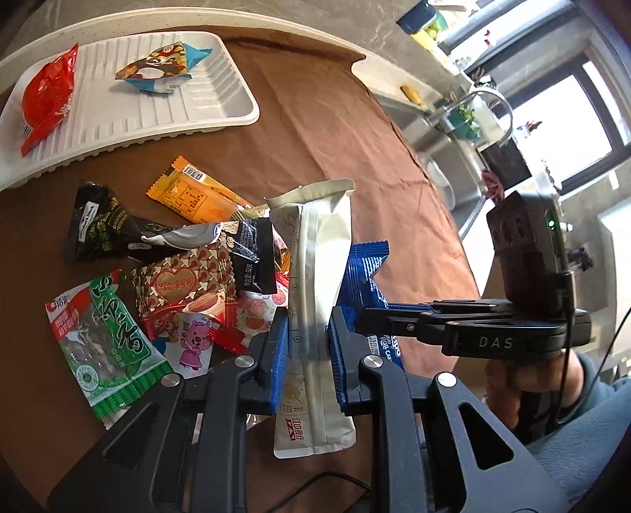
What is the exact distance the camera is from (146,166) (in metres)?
0.146

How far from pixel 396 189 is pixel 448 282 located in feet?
0.540

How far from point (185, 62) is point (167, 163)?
10.6 cm

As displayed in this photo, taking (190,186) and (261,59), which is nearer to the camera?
(190,186)

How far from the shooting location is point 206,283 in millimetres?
122

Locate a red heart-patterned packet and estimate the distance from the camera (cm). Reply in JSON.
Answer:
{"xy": [177, 284], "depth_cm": 11.9}

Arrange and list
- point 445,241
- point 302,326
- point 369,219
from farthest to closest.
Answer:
1. point 445,241
2. point 369,219
3. point 302,326

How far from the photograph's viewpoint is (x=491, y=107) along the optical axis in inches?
37.84

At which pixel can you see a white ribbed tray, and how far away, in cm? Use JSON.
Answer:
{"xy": [221, 98], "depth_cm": 20.6}

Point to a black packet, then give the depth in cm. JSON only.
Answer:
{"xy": [103, 225], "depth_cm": 10.1}

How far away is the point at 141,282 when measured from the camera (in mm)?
120

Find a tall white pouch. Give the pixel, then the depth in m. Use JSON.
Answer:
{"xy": [315, 252], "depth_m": 0.112}

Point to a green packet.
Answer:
(103, 339)

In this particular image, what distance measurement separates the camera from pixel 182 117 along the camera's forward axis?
17.6 centimetres

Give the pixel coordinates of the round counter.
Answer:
(118, 19)

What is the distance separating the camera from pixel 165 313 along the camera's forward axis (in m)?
0.113

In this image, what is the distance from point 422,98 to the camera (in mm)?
744

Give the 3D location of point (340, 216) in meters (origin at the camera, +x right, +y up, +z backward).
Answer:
(0.016, 0.019, -0.125)

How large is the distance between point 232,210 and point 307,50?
1.220 feet

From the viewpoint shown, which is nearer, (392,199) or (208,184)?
(208,184)

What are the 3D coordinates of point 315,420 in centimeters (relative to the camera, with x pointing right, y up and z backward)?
(0.2, -8.4, -10.1)

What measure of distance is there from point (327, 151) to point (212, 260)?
0.203 metres

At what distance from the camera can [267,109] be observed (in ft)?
0.775
